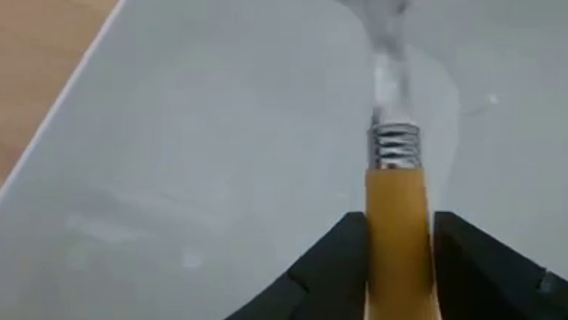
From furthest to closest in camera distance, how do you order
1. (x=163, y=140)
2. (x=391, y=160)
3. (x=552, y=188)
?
(x=163, y=140) → (x=552, y=188) → (x=391, y=160)

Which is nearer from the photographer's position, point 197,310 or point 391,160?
point 391,160

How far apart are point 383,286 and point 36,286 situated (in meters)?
0.10

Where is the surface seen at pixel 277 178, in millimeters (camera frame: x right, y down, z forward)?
(-2, 7, 173)

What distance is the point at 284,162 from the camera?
175 millimetres

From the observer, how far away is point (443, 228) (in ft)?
0.30

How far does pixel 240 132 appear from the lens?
6.78 inches

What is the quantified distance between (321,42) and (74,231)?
4.27 inches

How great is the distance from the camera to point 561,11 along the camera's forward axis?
0.15 meters

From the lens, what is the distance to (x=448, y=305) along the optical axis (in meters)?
0.09

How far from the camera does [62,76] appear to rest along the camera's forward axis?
16.3cm

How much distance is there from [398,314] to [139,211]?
3.70 inches

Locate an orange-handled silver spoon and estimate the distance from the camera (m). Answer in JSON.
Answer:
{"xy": [397, 181], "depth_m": 0.099}

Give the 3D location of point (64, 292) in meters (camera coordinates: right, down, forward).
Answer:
(-0.062, 0.038, 0.147)

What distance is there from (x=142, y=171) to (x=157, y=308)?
0.04m

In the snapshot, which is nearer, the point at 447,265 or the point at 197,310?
the point at 447,265

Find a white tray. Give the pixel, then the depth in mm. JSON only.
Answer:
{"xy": [172, 205], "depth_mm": 161}

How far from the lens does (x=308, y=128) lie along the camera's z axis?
0.590ft

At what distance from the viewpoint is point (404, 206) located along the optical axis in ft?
0.32
